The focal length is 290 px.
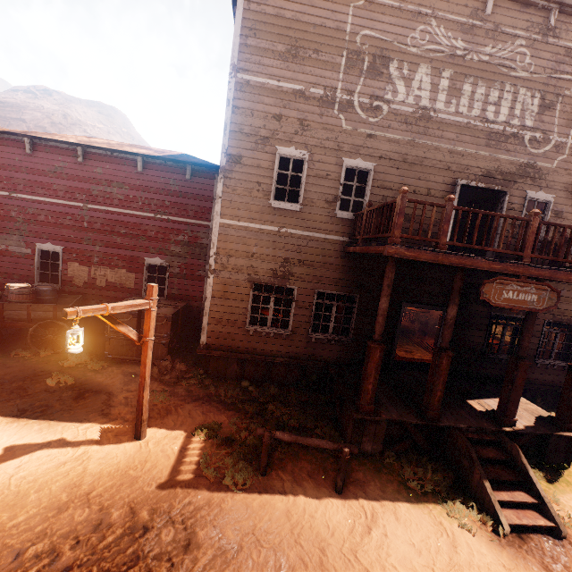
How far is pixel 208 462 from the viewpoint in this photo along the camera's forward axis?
5.75 metres

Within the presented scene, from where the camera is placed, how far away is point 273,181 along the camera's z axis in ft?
27.6

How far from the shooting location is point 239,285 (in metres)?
8.79

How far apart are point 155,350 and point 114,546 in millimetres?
6165

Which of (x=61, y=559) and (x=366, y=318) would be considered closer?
(x=61, y=559)

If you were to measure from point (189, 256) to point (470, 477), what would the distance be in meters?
10.7

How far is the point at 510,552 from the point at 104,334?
1332 cm

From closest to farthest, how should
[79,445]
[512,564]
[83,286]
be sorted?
[512,564] < [79,445] < [83,286]

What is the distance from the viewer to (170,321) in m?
9.61

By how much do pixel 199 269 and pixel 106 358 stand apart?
4.44 metres

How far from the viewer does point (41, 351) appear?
30.2 ft

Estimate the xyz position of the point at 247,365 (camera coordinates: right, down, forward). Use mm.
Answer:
(-1262, 2567, 9281)

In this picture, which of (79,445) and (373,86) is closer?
(79,445)

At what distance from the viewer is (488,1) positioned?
26.7ft

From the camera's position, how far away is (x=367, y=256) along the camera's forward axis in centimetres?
898

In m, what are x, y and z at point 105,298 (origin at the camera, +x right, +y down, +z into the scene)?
(-7.16, 0.52, 11.37)

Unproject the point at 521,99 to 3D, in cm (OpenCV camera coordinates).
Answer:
(715, -566, 868)

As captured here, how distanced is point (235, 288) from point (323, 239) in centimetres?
309

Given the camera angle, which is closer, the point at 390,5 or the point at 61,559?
the point at 61,559

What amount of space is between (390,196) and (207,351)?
7390 millimetres

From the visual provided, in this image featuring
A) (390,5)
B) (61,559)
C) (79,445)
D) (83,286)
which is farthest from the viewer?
(83,286)

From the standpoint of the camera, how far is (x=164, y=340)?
963cm

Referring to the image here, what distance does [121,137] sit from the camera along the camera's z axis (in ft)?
255
